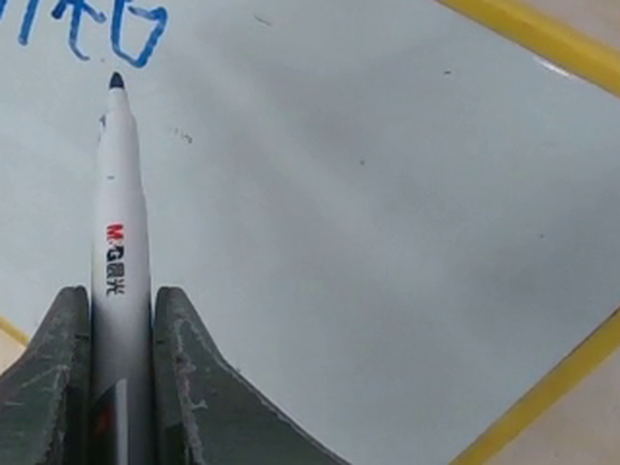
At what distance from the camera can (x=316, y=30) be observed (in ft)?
0.599

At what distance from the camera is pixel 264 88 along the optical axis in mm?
197

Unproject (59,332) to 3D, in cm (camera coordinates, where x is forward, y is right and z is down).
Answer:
(11.0, -3.4, 1.4)

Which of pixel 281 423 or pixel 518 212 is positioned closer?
pixel 281 423

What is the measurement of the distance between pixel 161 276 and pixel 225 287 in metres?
0.023

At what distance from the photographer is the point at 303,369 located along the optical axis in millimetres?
250

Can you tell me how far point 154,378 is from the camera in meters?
0.115

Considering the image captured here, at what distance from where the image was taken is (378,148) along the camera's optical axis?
0.194 meters

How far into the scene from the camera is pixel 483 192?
189 millimetres

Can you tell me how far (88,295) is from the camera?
130mm

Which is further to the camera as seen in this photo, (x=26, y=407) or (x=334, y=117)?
(x=334, y=117)

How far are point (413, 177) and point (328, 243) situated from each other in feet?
0.108

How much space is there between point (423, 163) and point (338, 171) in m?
0.021

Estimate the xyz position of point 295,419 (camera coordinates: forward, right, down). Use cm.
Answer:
(26.7, -0.6, 5.8)

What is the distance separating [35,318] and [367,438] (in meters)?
0.130

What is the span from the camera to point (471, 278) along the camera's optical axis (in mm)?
204

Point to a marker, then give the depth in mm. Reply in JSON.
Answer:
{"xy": [117, 206], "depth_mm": 147}

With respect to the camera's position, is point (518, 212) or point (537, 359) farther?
point (537, 359)
